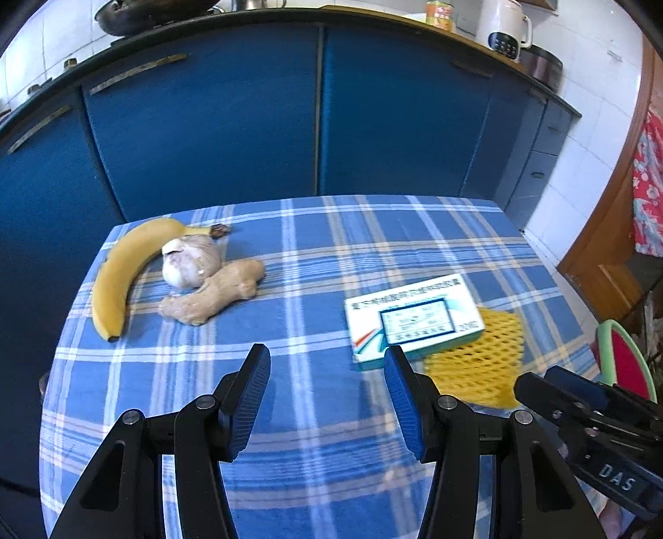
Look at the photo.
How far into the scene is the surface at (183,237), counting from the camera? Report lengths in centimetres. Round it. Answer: I'd estimate 20 cm.
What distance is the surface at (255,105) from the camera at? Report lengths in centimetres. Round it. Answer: Maybe 35 cm.
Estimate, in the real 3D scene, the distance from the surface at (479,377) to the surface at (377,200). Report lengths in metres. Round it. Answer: 0.23 m
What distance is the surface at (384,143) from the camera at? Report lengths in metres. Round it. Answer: 0.50 m from the camera.
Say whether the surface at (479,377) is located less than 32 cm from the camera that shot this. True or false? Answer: True
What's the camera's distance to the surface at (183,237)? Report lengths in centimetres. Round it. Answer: Depth: 20 cm.
